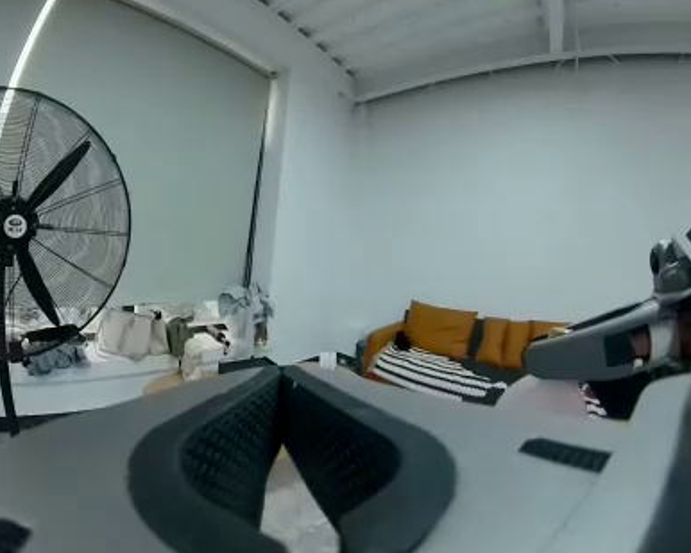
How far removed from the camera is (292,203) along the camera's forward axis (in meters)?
1.964

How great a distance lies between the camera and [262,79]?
5.853 ft

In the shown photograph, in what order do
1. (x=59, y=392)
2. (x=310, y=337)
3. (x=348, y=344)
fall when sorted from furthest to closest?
1. (x=348, y=344)
2. (x=310, y=337)
3. (x=59, y=392)

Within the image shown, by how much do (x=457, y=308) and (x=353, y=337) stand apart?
39.07 inches

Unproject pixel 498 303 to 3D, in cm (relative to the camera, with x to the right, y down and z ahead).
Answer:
(117.4, 22.1, 206.0)

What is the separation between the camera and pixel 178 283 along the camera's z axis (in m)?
1.529

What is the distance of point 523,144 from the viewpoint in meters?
1.873

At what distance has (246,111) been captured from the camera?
171.9cm

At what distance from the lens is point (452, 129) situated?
84.40 inches

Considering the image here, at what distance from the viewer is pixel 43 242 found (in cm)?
47.7

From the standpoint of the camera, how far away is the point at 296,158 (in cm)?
193.8

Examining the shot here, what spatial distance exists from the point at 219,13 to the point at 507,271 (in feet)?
9.048

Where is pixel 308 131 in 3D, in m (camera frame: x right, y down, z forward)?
(-0.262, -1.190, 2.020)

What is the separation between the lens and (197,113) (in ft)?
4.599

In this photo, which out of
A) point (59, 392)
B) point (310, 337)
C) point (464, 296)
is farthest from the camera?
point (310, 337)

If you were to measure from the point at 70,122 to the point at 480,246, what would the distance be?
249.4cm

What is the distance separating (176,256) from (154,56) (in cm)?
132.4

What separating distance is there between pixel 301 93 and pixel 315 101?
0.185 meters

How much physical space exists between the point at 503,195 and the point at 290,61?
1984mm

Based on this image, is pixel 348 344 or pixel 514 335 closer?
pixel 514 335

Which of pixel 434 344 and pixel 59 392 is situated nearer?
pixel 59 392

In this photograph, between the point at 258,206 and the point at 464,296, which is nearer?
the point at 258,206

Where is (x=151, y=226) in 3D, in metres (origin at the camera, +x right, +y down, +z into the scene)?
(-1.135, -0.278, 1.309)
